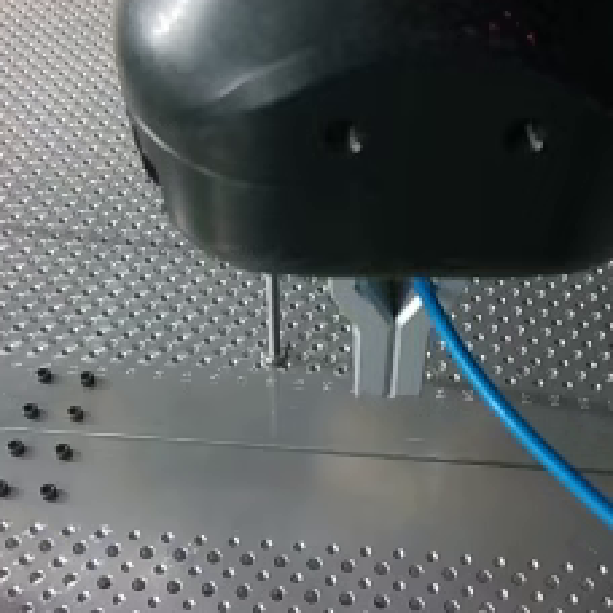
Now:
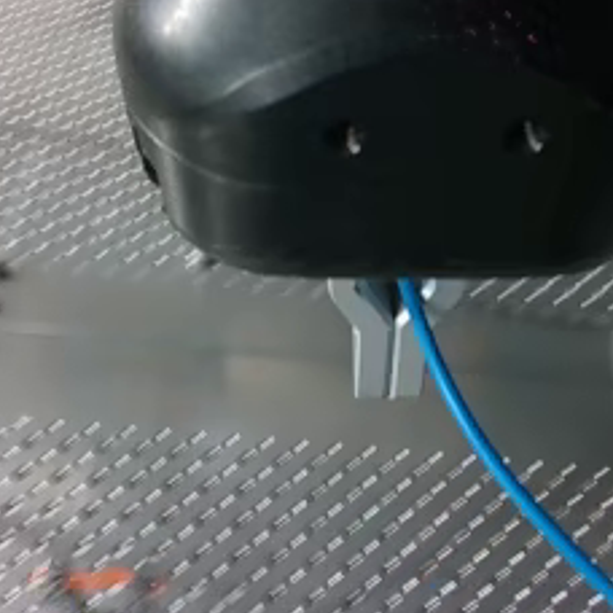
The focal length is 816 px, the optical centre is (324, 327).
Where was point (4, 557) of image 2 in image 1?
out of view
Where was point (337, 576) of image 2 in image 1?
out of view
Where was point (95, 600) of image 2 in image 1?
out of view
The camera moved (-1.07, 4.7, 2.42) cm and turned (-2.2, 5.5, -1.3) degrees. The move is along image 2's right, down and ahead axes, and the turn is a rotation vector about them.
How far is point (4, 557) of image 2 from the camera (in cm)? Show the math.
Same point in image 1: out of view, so can't triangulate
Depth by eye: about 41.7 cm
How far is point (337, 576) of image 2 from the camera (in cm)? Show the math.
Same point in image 1: out of view, so can't triangulate
Depth by eye: about 43.0 cm
